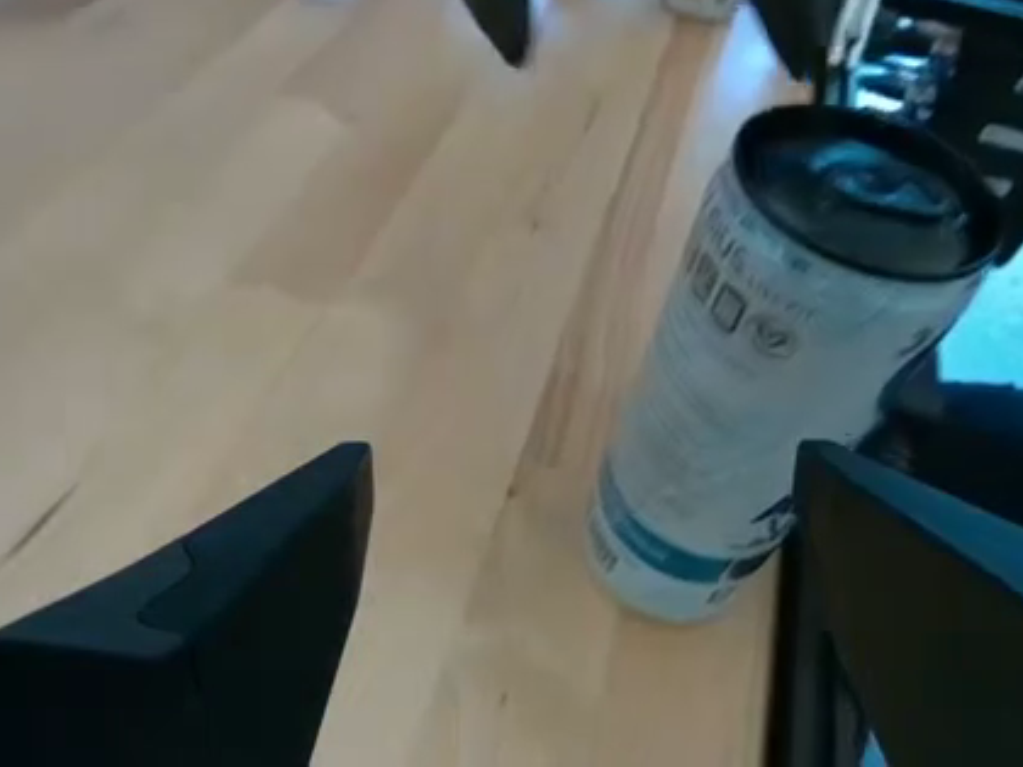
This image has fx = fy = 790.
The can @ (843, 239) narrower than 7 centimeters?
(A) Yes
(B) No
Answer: A
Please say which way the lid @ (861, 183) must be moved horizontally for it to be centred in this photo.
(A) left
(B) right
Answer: A
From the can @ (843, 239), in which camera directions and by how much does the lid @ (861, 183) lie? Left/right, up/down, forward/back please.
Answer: Right 0.8 centimeters, up 1.3 centimeters, forward 1.1 centimeters
